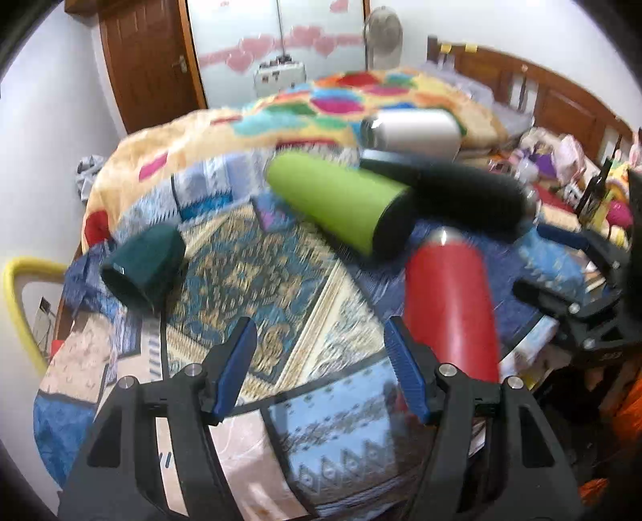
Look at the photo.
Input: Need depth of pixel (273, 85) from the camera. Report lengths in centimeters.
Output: Around 134.7 centimeters.
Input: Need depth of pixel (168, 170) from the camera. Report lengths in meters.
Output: Around 0.425 meters.
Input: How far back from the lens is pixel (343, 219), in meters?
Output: Around 0.200 meters.
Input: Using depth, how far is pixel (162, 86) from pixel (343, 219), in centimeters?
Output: Around 268.3 centimeters.
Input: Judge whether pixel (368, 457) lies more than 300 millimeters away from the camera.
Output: No.
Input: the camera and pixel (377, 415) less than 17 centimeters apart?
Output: Yes.
